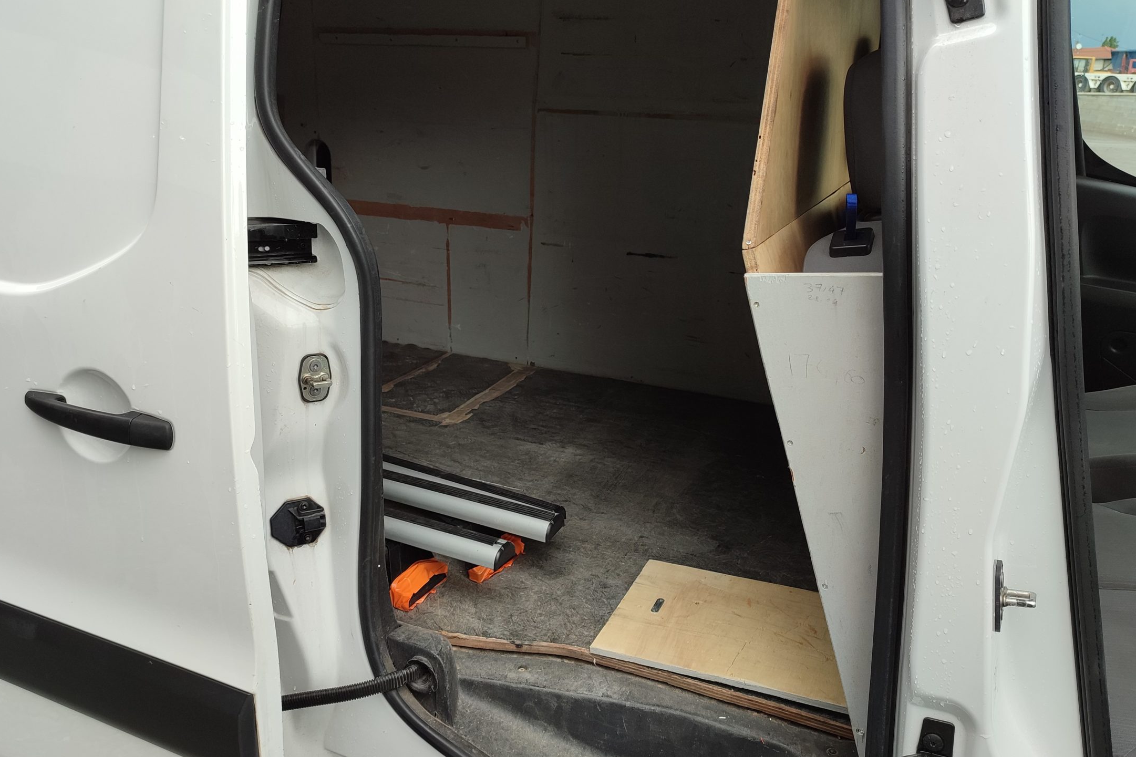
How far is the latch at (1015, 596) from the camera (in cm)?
86.7
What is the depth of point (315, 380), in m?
1.21
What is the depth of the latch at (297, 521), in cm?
127.5
